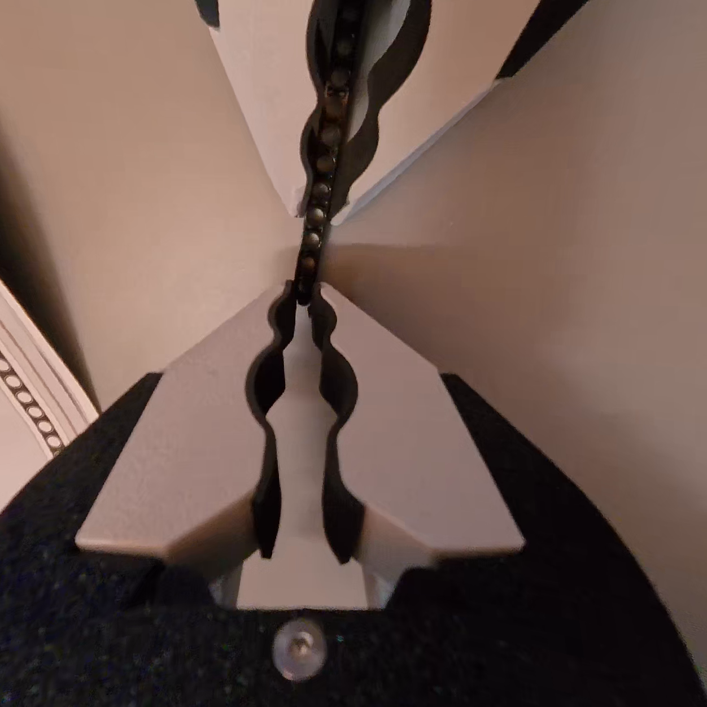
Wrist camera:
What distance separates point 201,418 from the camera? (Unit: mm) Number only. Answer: 83
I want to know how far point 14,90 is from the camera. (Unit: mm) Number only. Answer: 135
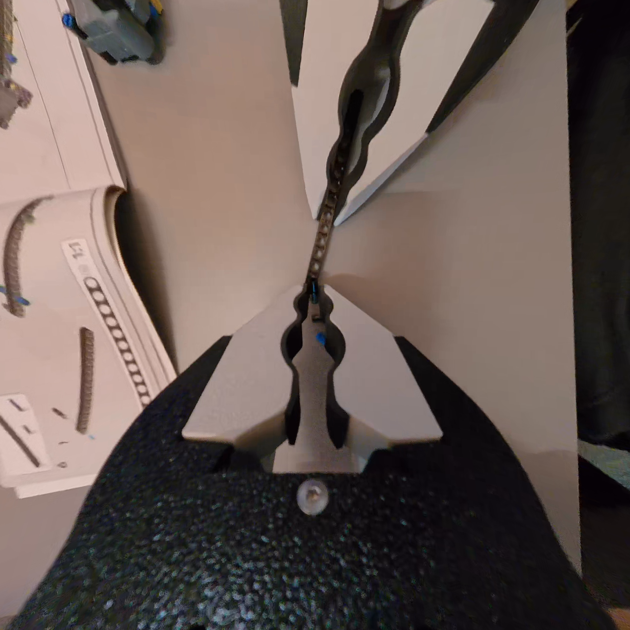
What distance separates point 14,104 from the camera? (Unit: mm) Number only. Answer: 157
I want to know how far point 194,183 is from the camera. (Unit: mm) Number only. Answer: 165
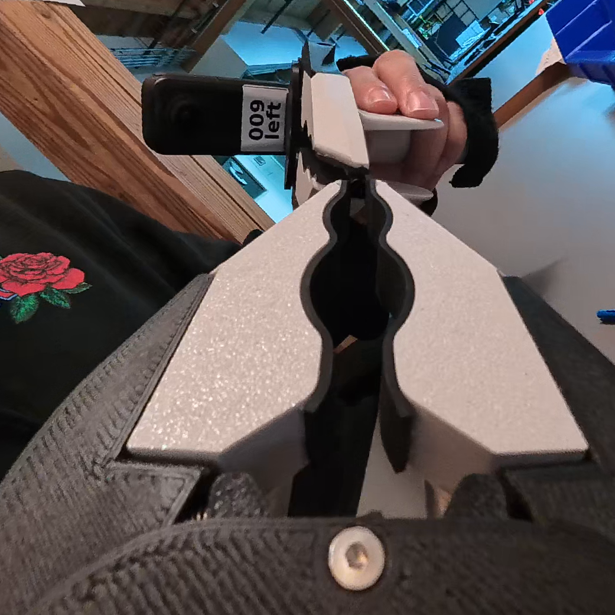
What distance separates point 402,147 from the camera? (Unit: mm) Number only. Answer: 232
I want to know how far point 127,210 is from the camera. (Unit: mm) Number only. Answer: 418
